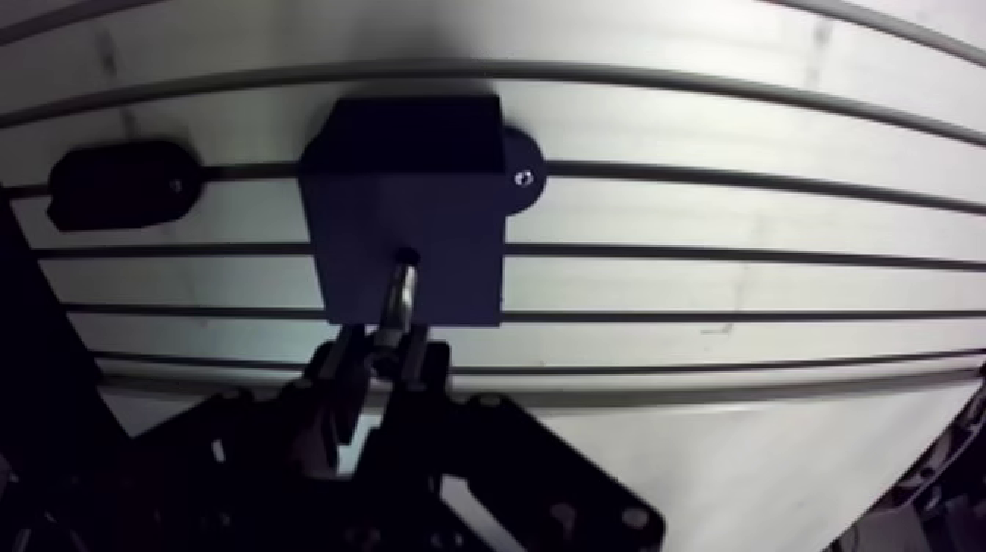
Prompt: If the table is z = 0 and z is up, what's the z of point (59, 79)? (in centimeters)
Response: It's 0.0 centimeters up.

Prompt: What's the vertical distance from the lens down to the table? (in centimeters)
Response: It's 23.8 centimeters up.

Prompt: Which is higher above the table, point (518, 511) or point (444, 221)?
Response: Point (518, 511) is higher.

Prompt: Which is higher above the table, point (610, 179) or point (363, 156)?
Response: It's point (363, 156).

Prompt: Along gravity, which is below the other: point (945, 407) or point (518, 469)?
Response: It's point (945, 407).

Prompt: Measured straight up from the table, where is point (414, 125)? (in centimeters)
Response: Its height is 3.1 centimeters.

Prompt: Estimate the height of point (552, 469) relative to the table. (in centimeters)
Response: Its height is 18.3 centimeters.

